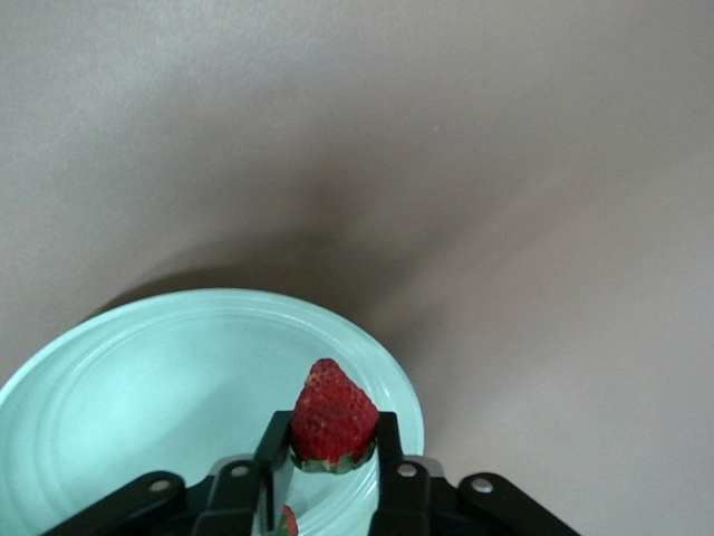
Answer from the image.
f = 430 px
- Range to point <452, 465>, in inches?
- I'd estimate 10.8 inches.
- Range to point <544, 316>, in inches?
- I'd estimate 9.7 inches.
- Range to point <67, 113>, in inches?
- I'd estimate 6.3 inches.
